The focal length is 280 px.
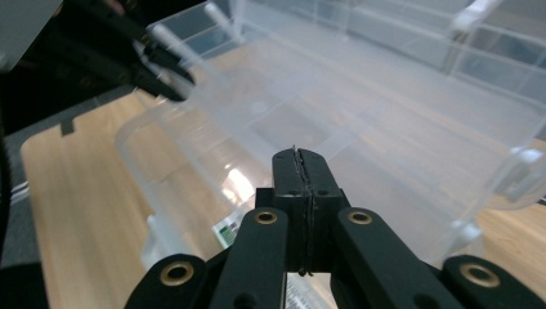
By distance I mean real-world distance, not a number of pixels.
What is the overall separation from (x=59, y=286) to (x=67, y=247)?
0.045 m

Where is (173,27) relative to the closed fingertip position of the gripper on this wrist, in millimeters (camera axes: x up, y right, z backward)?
(138, -111, -176)

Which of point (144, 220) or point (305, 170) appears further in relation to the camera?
point (144, 220)

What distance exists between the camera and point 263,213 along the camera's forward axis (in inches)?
2.99

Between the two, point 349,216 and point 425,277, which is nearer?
point 425,277

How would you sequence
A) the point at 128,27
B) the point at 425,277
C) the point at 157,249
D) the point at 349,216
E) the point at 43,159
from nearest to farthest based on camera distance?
the point at 425,277, the point at 349,216, the point at 128,27, the point at 157,249, the point at 43,159

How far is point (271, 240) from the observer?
2.57 inches

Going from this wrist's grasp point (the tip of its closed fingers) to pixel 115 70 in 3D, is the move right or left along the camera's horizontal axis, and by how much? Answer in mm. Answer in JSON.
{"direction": "left", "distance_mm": 118}

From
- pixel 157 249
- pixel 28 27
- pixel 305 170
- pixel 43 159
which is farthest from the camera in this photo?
pixel 43 159

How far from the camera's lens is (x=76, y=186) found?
38.4 cm

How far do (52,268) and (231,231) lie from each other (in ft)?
0.773

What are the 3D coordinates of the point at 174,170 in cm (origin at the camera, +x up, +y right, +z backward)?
(-2.2, -13.4, -38.4)

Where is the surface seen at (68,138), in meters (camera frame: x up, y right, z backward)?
(0.026, -0.330, -0.451)

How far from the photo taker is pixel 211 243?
12.39 inches

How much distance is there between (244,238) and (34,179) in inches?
18.47

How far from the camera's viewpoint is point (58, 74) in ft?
0.586

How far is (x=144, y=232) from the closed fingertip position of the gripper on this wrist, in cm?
28.5

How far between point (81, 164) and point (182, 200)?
0.181m

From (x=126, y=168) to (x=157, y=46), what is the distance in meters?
0.254

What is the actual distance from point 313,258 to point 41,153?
50.8cm

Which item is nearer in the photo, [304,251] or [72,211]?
[304,251]

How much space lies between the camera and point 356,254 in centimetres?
6.2

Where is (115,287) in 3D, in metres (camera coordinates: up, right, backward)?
(-0.140, -0.165, -0.291)

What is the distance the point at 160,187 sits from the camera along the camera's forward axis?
0.370 meters

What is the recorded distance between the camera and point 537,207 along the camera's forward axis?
32.2 cm

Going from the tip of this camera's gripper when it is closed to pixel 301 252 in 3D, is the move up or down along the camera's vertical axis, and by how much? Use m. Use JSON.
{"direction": "down", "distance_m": 0.023}

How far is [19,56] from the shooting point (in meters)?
0.156
